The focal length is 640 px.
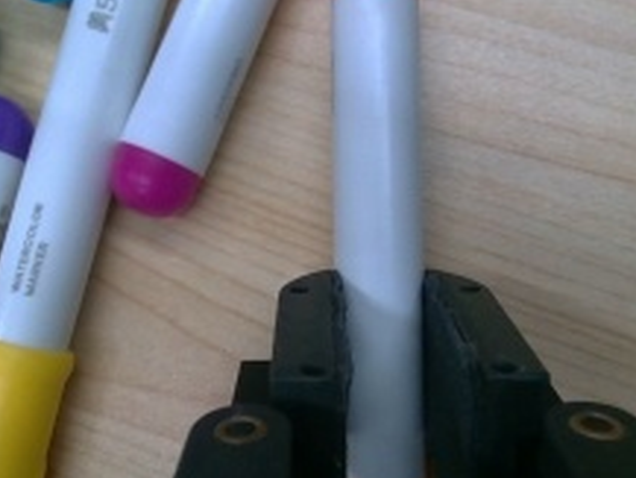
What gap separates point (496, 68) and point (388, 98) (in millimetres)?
37

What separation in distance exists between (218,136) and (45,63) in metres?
0.04

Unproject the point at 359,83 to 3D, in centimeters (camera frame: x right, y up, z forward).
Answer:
(0.6, 2.1, 9.0)

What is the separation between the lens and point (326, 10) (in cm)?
12.1

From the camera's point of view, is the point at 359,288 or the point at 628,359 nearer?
the point at 359,288

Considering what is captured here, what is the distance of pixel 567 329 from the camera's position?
0.359 feet

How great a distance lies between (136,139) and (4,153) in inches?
0.95

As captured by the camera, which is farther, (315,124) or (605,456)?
(315,124)

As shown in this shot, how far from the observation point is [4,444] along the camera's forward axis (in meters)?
0.10

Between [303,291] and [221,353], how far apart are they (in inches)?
1.38

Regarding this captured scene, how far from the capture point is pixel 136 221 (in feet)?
0.39

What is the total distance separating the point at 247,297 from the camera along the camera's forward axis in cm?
11.5

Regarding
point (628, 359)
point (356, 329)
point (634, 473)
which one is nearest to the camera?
point (634, 473)

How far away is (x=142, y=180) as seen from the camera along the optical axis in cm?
10.7

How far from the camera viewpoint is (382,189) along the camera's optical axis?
0.09 meters

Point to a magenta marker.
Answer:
(194, 89)

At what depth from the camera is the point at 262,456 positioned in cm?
6.2

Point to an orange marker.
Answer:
(376,159)

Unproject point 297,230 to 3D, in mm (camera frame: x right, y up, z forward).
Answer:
(-4, 1, 116)

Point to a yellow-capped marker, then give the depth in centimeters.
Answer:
[19, 309], 10.4 centimeters
